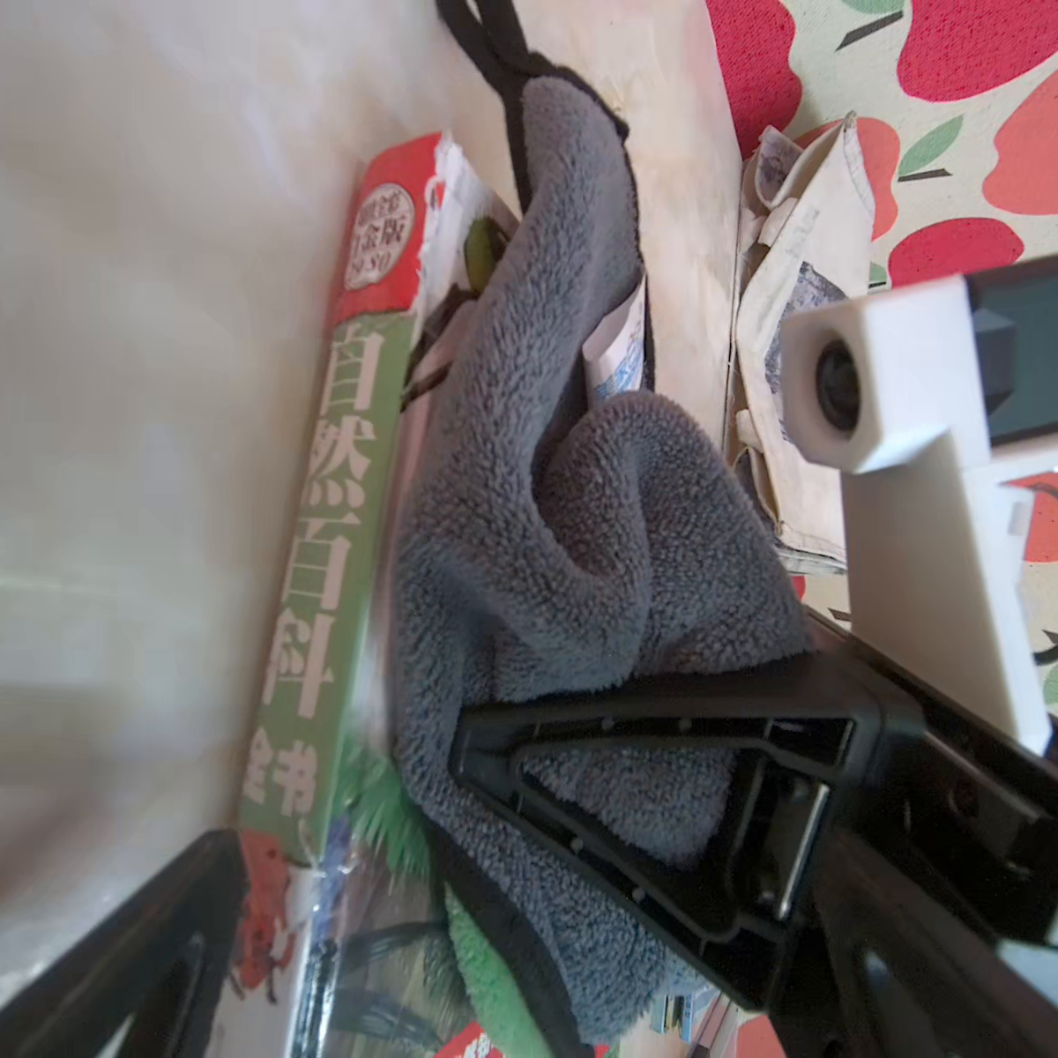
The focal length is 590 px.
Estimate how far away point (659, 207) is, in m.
0.342
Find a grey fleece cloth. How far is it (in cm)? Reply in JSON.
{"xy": [590, 567], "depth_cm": 11.2}
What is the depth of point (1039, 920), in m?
0.094
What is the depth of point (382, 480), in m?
0.116
